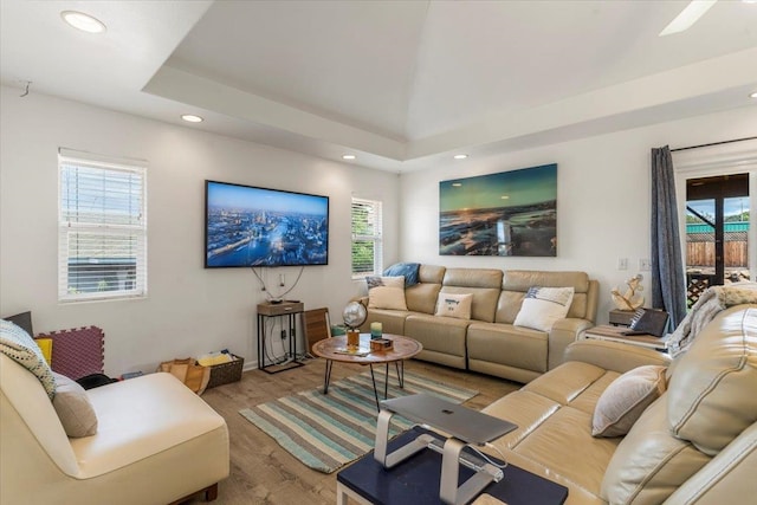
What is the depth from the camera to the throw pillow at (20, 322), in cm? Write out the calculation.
Edges: (4, 317), (33, 336)
Actual size parallel to the image plane ≈ 24.0 cm
Size in the image = sqrt((33 - 4)^2 + (336 - 317)^2) = 35 px
Focal length ≈ 370 px
Distance = focal length * actual size / size in the image = 370 * 24.0 / 35 = 253.7 cm
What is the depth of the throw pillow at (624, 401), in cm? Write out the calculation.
Edges: (658, 365), (594, 436)
Actual size parallel to the image plane ≈ 39.5 cm
Size in the image = sqrt((658 - 594)^2 + (436 - 365)^2) = 96 px
Distance = focal length * actual size / size in the image = 370 * 39.5 / 96 = 152.2 cm
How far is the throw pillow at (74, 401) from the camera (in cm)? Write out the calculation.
Edges: (55, 372), (85, 437)
Actual size parallel to the image plane ≈ 31.3 cm
Size in the image = sqrt((85 - 55)^2 + (437 - 372)^2) = 72 px
Distance = focal length * actual size / size in the image = 370 * 31.3 / 72 = 160.8 cm
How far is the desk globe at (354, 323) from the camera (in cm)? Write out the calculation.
Edges: (360, 301), (347, 346)
Actual size parallel to the image plane ≈ 40.3 cm
Size in the image = sqrt((360 - 347)^2 + (346 - 301)^2) = 47 px
Distance = focal length * actual size / size in the image = 370 * 40.3 / 47 = 317.3 cm
